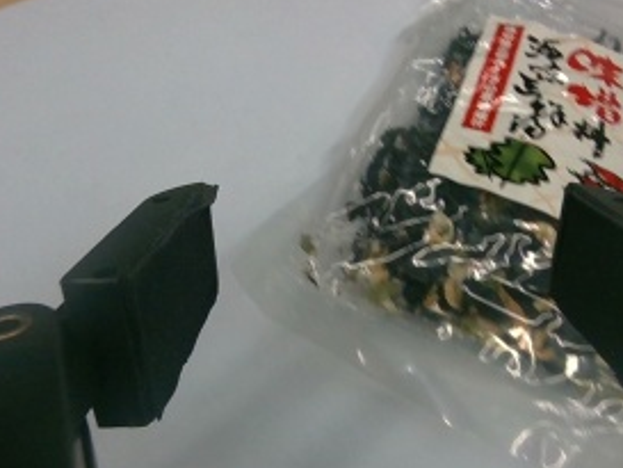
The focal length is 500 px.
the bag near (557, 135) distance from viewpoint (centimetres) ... 20
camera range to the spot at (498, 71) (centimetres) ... 22
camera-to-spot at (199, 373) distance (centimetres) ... 18
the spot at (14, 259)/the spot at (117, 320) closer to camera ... spot at (117, 320)
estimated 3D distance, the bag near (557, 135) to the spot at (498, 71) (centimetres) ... 4
